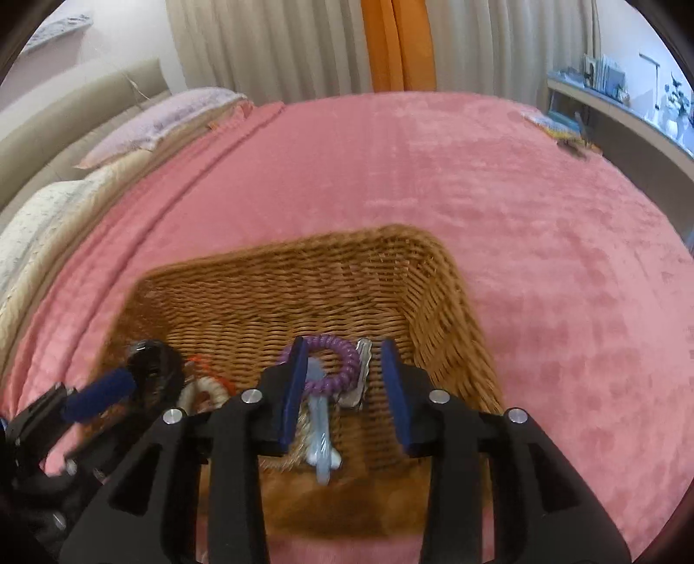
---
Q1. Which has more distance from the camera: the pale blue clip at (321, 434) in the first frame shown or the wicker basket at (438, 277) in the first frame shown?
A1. wicker basket

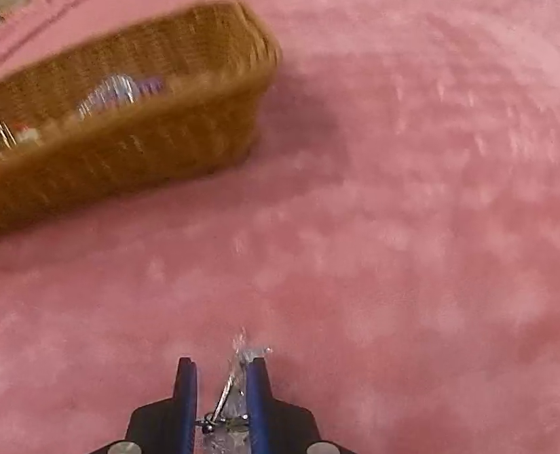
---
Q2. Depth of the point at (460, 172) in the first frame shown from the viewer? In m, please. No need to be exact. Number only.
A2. 0.36

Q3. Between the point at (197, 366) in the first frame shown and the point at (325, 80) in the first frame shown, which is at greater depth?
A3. point at (325, 80) in the first frame shown

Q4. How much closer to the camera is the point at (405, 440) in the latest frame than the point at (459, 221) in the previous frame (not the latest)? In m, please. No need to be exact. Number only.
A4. 0.16

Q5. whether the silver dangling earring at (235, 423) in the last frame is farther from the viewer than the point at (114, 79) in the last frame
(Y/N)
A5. N.

